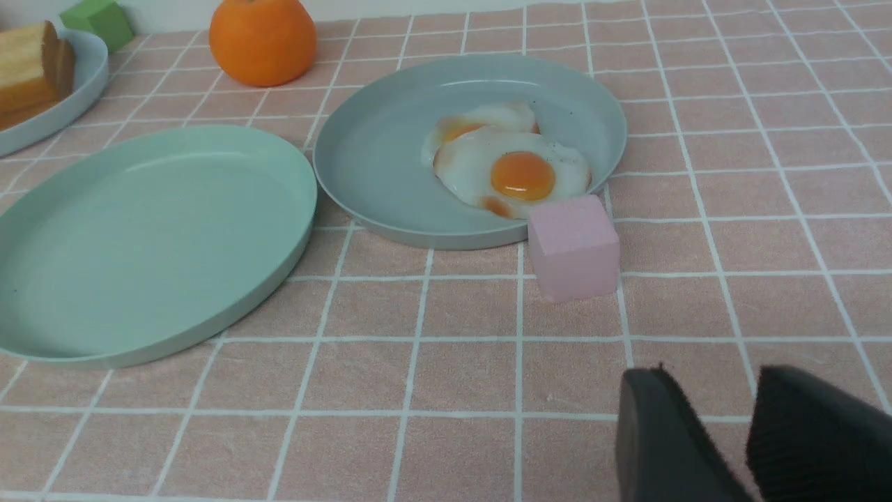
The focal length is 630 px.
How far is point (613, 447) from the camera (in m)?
0.247
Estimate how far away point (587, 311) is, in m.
0.296
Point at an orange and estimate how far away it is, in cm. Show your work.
Pixel: (261, 35)
Endpoints: (209, 43), (316, 43)
Size in the image = 316 - 209 = 107 px
Physical size ≈ 7.5 cm
Distance from the camera = focal length · physical size / size in the image = 630 · 7.5 / 107 = 44.2 cm
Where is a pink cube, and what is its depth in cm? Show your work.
Pixel: (574, 239)
Endpoints: (566, 201), (582, 298)
Size in the image = √((582 - 566)² + (298 - 201)²) = 98 px
Physical size ≈ 4.6 cm
Distance from the camera = focal length · physical size / size in the image = 630 · 4.6 / 98 = 29.6 cm
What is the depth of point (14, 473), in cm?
26.6
